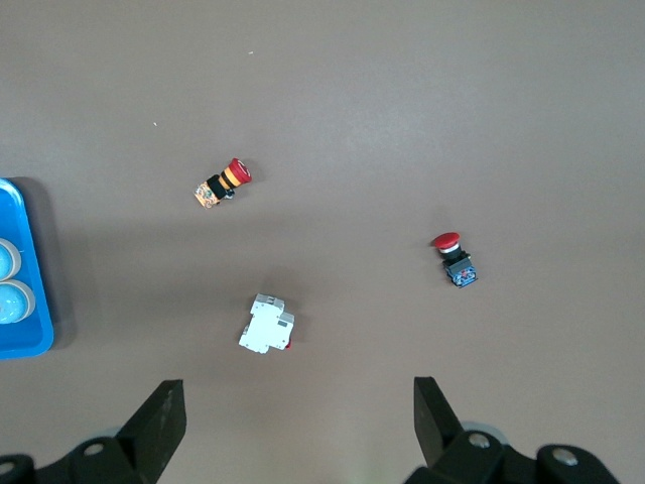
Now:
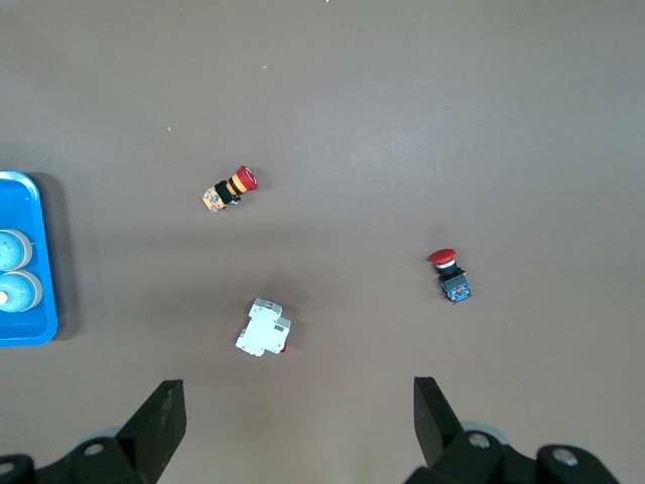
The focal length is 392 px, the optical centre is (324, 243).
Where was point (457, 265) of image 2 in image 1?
[461, 249]
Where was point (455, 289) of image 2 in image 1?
[460, 274]
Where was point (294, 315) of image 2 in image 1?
[297, 309]
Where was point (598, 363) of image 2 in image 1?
[607, 339]
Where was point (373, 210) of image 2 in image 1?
[372, 196]
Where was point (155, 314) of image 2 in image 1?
[154, 316]
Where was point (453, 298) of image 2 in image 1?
[458, 283]
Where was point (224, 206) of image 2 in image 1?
[217, 201]
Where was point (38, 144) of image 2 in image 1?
[18, 147]
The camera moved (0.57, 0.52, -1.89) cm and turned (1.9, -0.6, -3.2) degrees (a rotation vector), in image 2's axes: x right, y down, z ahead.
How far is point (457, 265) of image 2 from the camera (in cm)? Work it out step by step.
In image 1: (461, 249)
Lens distortion: small
Without the rotation = (461, 249) rotated by (-1.9, 0.6, 3.2) degrees = (465, 270)
Parallax in x = 465 - 457 = 8 px, too small to triangulate
Depth by eye: about 60.9 cm
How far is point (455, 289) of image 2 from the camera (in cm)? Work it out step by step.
In image 1: (460, 274)
Lens distortion: small
Without the rotation = (460, 274) rotated by (-1.9, 0.6, 3.2) degrees = (463, 295)
Parallax in x = 463 - 455 = 8 px, too small to triangulate
Depth by eye: about 58.9 cm
